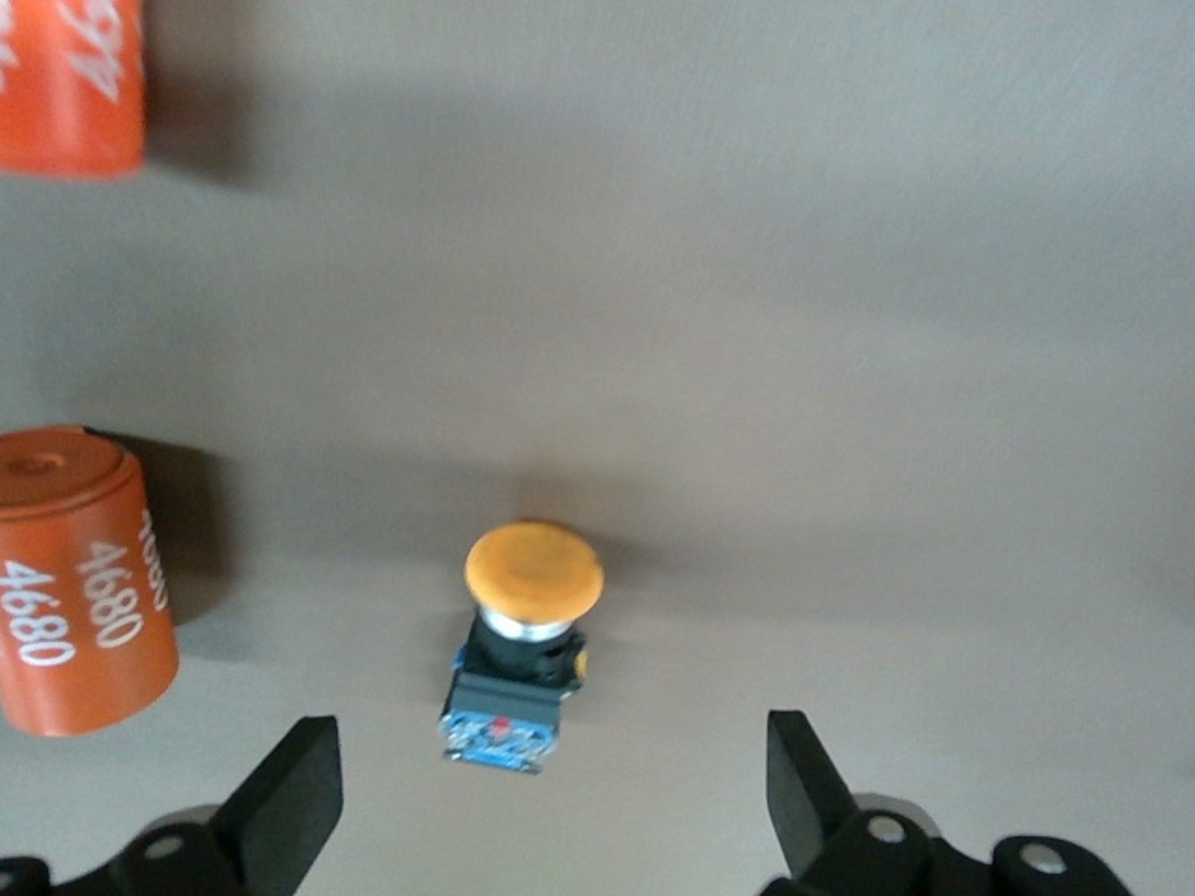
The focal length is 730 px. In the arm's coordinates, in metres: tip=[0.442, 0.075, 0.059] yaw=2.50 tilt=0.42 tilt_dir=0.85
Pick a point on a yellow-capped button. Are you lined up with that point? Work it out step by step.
Yellow-capped button: at (529, 570)
Spot straight below the gripper: (569, 616)
Error right in the image ≈ -0.011 m
Error up in the image ≈ 0.009 m
Image right, in the arm's axes = (cos(yaw), sin(yaw)) = (cos(2.50), sin(2.50)) = (-0.801, 0.598)
Image up, in the arm's axes = (-sin(yaw), cos(yaw)) = (-0.598, -0.801)
Move = error right × image right + error up × image up = -0.011 × (-0.801, 0.598) + 0.009 × (-0.598, -0.801) = (0.003, -0.014) m
New position = tip + move = (0.442, 0.075) + (0.003, -0.014) = (0.445, 0.061) m
Distance to move = √(0.003² + (-0.014)²) = 0.014 m
Lined up (within 0.02 m)? 0.014 < 0.02, so yes
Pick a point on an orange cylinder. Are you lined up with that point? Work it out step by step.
Orange cylinder: at (88, 652)
Spot straight below the gripper: (569, 616)
Error right in the image ≈ -0.135 m
Error up in the image ≈ -0.010 m
Image right, in the arm's axes = (cos(yaw), sin(yaw)) = (cos(2.50), sin(2.50)) = (-0.801, 0.598)
Image up, in the arm's axes = (-sin(yaw), cos(yaw)) = (-0.598, -0.801)
Move = error right × image right + error up × image up = -0.135 × (-0.801, 0.598) + (-0.010) × (-0.598, -0.801) = (0.114, -0.073) m
New position = tip + move = (0.442, 0.075) + (0.114, -0.073) = (0.556, 0.002) m
Distance to move = √(0.114² + (-0.073)²) = 0.135 m
Lined up (within 0.02 m)? 0.135 ≥ 0.02, so no
